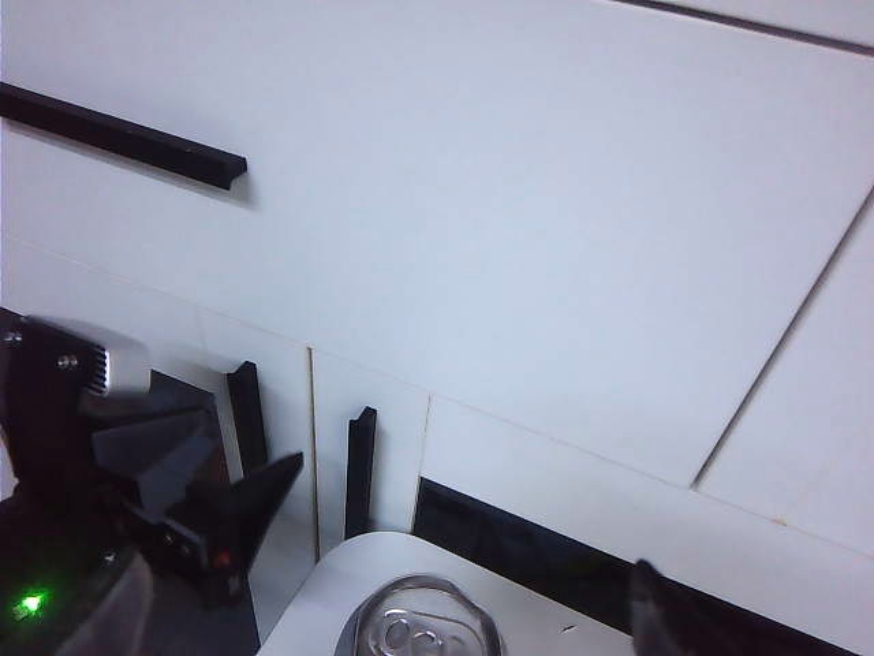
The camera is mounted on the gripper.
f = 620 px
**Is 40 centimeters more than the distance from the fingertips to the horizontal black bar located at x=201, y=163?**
yes

